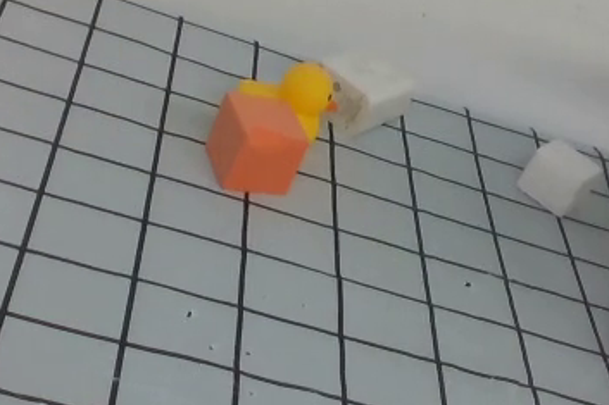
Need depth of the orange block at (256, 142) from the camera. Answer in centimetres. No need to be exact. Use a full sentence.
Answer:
The orange block at (256, 142) appears at a camera distance of 52 centimetres.
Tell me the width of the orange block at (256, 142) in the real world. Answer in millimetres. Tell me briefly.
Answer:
Edge to edge, the orange block at (256, 142) spans 52 millimetres.
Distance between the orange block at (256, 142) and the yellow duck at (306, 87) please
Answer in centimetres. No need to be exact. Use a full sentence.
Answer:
The straight-line distance between the orange block at (256, 142) and the yellow duck at (306, 87) is 8 centimetres.
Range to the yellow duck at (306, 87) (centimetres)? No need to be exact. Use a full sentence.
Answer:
The yellow duck at (306, 87) is at a depth of 58 centimetres.
